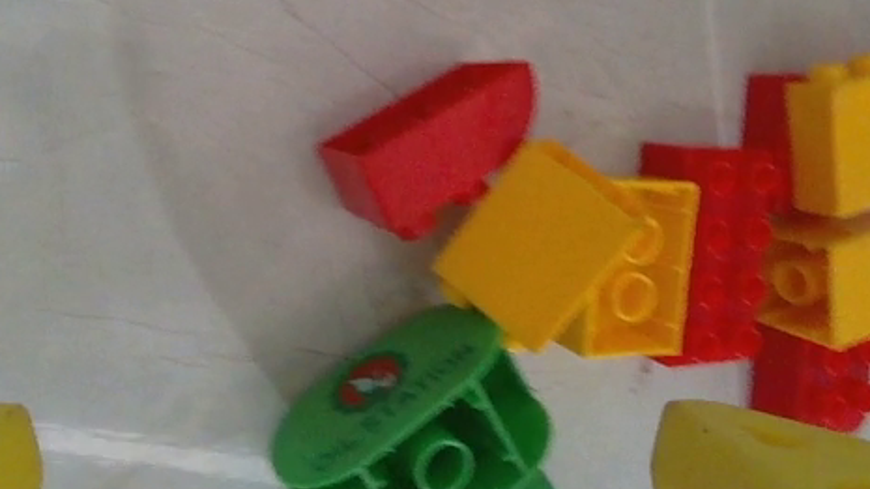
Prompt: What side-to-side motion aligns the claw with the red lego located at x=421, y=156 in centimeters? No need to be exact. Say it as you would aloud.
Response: Two centimetres right

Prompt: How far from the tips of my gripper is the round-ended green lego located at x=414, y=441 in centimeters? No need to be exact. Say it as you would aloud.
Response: Eight centimetres

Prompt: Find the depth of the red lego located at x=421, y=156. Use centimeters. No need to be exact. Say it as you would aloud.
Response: Sixteen centimetres

